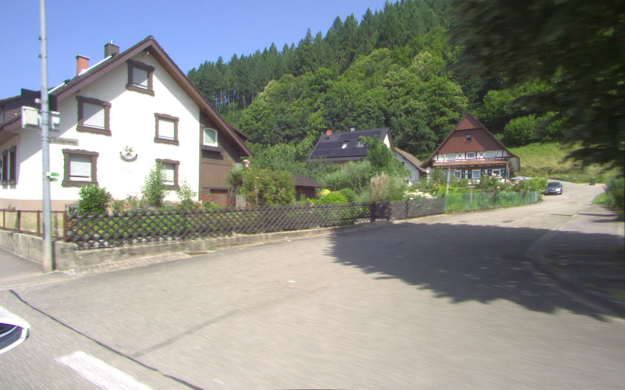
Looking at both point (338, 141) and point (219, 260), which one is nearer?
point (219, 260)

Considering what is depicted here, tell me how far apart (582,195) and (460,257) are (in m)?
42.1

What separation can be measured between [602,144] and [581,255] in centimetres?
222

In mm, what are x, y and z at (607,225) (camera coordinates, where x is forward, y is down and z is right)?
(11319, 824, 10454)

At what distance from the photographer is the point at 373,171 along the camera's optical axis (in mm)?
20761

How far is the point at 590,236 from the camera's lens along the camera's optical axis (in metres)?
9.17

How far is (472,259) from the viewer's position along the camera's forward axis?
6889 millimetres

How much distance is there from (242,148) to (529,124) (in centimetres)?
7197

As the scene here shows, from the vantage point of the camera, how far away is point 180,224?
29.3 feet

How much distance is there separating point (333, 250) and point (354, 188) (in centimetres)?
1240

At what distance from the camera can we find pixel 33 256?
8.32 metres

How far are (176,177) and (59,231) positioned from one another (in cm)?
1181

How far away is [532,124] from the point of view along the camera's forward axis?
227ft

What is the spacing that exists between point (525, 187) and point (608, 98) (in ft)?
78.1

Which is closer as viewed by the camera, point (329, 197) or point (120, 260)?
point (120, 260)

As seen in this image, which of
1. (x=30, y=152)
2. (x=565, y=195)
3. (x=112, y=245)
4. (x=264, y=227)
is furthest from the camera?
(x=565, y=195)

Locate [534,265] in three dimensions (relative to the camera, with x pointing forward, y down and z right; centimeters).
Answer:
(629, 122, 436)

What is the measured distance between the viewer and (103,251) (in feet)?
24.2

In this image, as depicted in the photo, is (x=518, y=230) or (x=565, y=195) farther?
(x=565, y=195)

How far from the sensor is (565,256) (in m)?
6.64

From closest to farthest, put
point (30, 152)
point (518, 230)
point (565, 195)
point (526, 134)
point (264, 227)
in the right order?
point (264, 227), point (518, 230), point (30, 152), point (565, 195), point (526, 134)

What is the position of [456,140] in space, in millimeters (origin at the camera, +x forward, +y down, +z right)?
(43673, -7940, 19654)

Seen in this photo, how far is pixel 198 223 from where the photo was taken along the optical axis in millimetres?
8651
